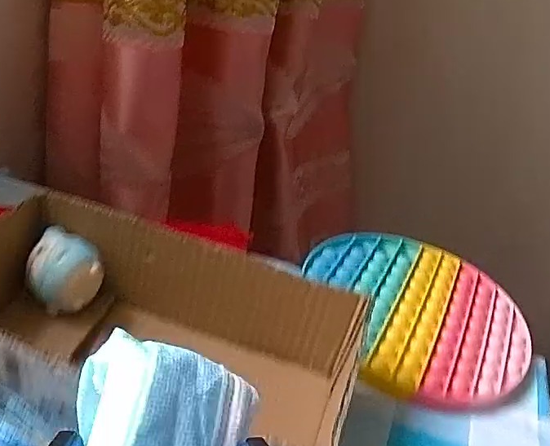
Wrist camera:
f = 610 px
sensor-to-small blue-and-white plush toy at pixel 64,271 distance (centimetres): 35
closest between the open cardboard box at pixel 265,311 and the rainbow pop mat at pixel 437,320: open cardboard box
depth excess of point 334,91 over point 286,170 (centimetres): 21
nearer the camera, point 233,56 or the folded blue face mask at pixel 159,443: folded blue face mask at pixel 159,443
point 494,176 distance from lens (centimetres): 108
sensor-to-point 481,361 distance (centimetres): 42
